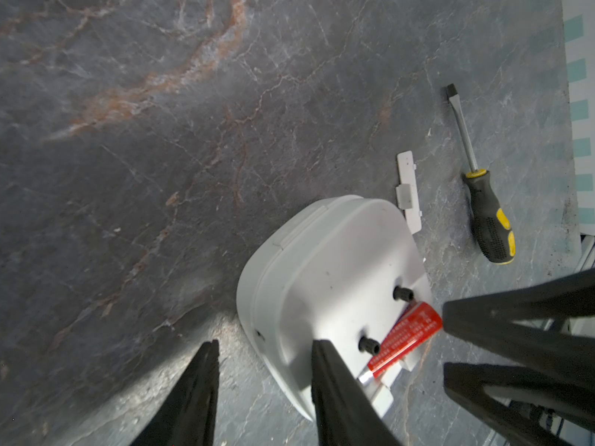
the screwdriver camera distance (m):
0.218
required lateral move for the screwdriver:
right
